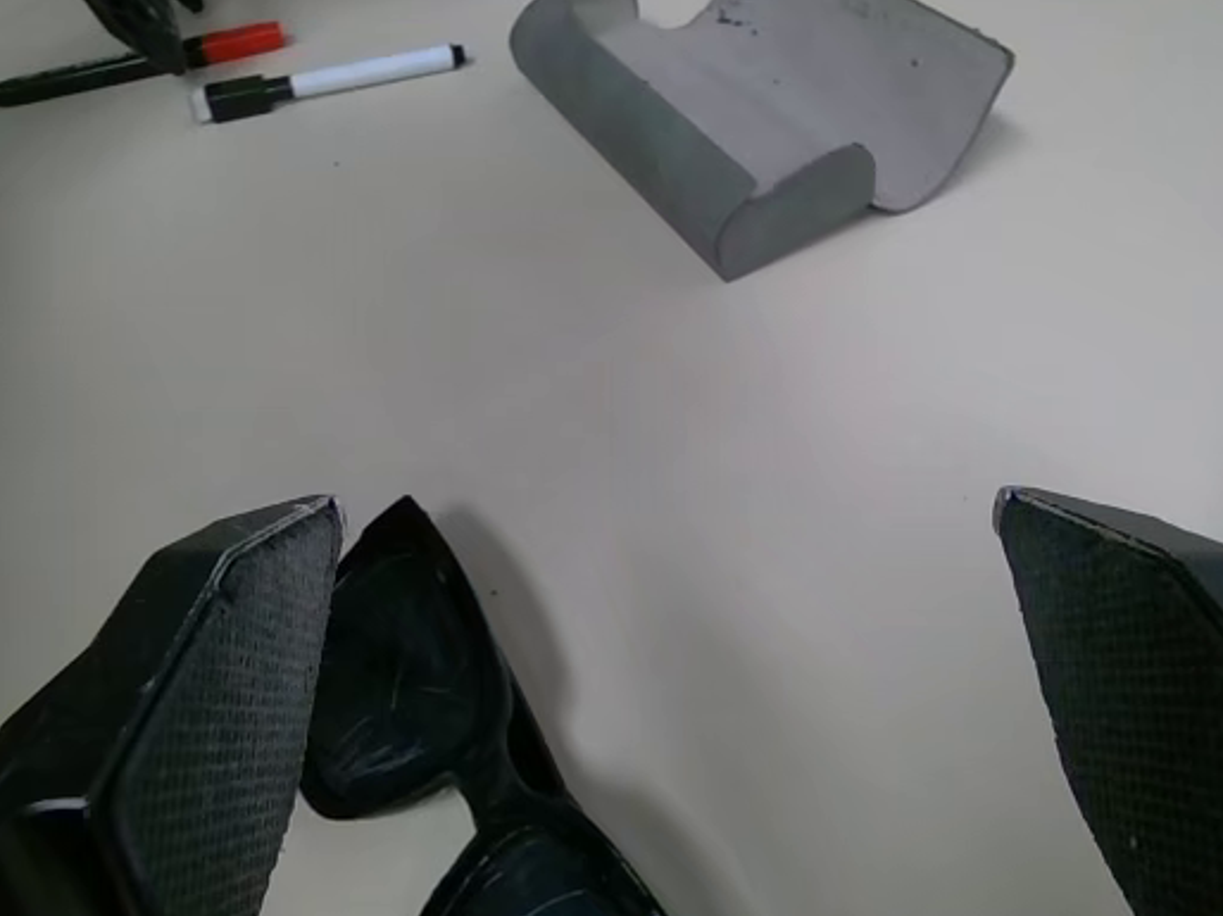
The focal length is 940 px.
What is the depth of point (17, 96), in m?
0.391
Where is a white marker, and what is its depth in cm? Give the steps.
Pixel: (246, 96)
Edge pixels: (192, 107), (465, 53)
Apparent span = sqrt((465 - 192)**2 + (107 - 53)**2) = 278 px
Physical span ~ 11.2 cm
Distance from the camera = focal length * physical span / apparent span = 940 * 11.2 / 278 = 37.9 cm
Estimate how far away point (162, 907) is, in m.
0.061
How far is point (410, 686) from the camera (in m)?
0.198
